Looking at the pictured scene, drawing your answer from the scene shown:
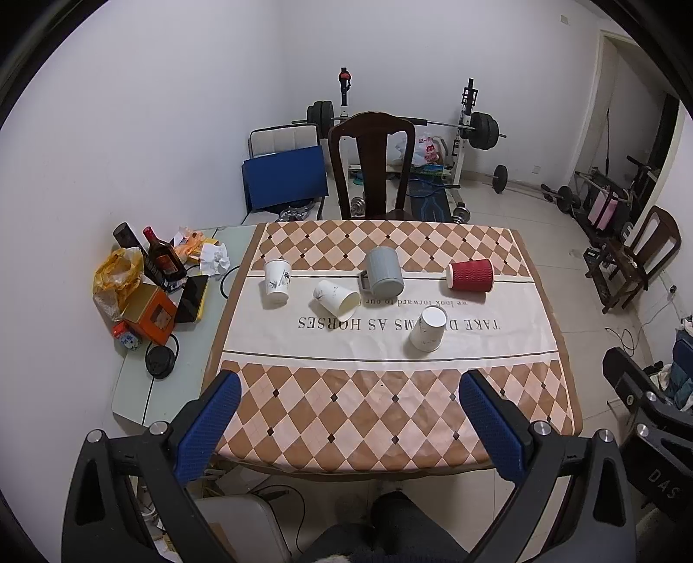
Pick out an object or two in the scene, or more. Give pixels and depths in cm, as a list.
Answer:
- checkered tablecloth [390, 416]: 48.3 cm
- dark wooden chair [373, 165]: 118.9 cm
- red ribbed cup [471, 275]: 60.9 cm
- grey mug [383, 271]: 60.4 cm
- white paper cup [277, 284]: 62.4 cm
- side table [182, 355]: 57.6 cm

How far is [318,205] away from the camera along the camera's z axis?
1433mm

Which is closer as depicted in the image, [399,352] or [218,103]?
[399,352]

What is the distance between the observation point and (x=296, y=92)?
5.965 ft

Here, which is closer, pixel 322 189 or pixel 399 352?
pixel 399 352

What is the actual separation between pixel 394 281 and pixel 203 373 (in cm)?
50.0

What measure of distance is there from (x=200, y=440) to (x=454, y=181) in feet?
8.309

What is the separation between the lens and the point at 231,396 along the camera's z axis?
0.101 meters

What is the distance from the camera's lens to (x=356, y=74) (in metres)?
1.687

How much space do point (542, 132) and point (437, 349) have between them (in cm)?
282.0

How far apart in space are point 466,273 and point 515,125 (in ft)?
7.987

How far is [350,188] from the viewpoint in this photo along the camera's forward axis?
2.305 meters

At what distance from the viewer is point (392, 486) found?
2.971ft

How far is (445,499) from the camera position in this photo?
0.842m

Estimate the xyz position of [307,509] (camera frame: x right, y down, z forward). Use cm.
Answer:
(-17.6, 91.0, 84.9)

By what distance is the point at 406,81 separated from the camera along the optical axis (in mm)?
1706

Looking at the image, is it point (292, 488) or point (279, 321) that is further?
point (292, 488)

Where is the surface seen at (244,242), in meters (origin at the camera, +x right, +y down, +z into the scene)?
(-0.341, -0.170, 0.814)
